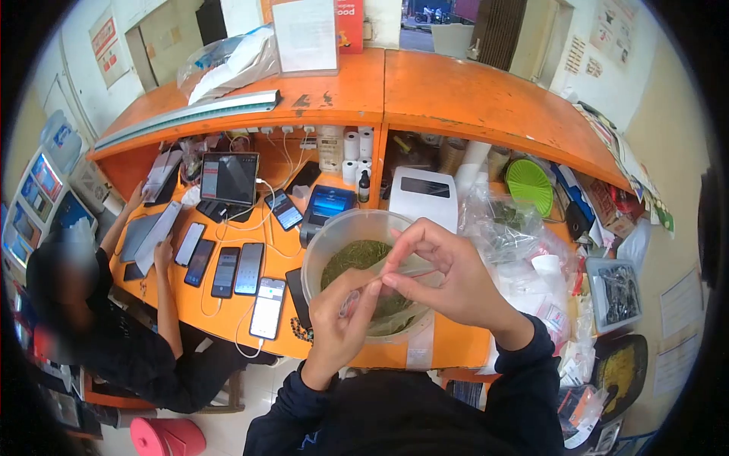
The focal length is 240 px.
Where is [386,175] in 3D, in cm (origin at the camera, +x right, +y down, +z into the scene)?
(9.8, -18.5, 83.5)

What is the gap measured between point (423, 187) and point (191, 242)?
75.2 cm

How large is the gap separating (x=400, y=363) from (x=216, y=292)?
537 mm

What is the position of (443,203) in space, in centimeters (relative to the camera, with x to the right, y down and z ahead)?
(20.8, -5.5, 55.1)

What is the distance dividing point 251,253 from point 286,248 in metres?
0.110

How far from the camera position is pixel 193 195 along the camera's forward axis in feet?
2.413

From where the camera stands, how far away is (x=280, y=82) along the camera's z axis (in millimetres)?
445

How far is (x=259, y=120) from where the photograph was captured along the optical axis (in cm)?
39.3

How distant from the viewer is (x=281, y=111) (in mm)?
381

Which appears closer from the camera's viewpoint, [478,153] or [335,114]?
[335,114]

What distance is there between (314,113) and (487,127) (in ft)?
1.039

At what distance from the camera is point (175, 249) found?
2.087ft

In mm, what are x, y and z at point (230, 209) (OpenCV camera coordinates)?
(-449, -57, 729)

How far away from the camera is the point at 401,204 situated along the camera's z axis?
55.4 centimetres

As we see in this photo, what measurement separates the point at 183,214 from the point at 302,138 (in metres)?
0.570

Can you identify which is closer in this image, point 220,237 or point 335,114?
point 335,114

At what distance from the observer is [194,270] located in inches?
23.57

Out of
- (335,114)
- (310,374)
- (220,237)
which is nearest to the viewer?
(310,374)

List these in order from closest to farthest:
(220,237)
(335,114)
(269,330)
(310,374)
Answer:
1. (310,374)
2. (335,114)
3. (269,330)
4. (220,237)

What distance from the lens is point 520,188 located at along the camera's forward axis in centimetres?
72.4

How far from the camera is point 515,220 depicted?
57.3cm

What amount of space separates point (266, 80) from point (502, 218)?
729mm

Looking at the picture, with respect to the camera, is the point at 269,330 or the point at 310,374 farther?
the point at 269,330
